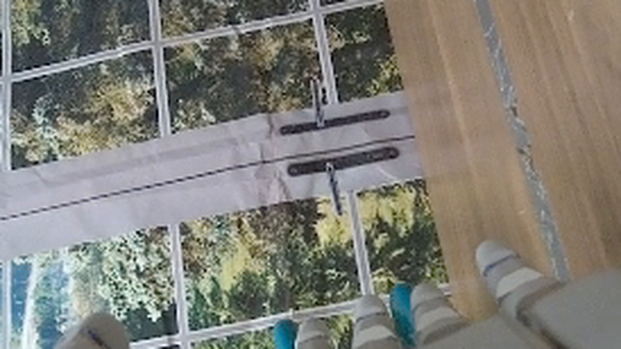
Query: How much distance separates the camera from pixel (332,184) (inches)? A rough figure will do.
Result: Around 22 in.
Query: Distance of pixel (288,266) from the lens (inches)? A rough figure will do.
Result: Around 21 in.
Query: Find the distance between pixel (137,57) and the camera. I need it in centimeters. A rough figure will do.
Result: Around 63 cm.
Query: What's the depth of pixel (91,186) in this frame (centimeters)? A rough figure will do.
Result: Around 58 cm.
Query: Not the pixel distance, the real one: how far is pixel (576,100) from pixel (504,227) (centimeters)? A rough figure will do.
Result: Around 13 cm.
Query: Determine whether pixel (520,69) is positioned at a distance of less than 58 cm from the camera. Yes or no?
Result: Yes.
